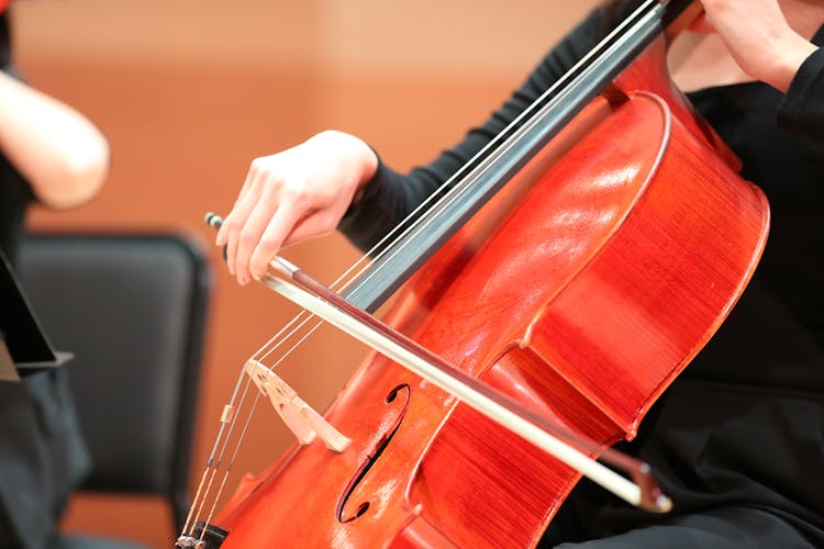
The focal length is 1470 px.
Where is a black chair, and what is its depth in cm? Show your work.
Location: (126, 350)
Edges: (100, 234), (179, 528)
Size in pixels = sqrt((179 - 100)^2 + (528 - 234)^2) = 304 px
True size: about 45.7 cm
Depth = focal length * true size / size in pixels = 1470 * 45.7 / 304 = 221.0 cm
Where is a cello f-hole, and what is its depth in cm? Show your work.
Location: (371, 458)
Edges: (341, 522), (407, 384)
Size in pixels = sqrt((407 - 341)^2 + (522 - 384)^2) = 153 px
True size: about 13.7 cm
Depth = focal length * true size / size in pixels = 1470 * 13.7 / 153 = 131.6 cm
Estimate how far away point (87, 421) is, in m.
2.212
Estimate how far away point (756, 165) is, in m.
1.493
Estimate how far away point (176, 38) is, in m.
2.976
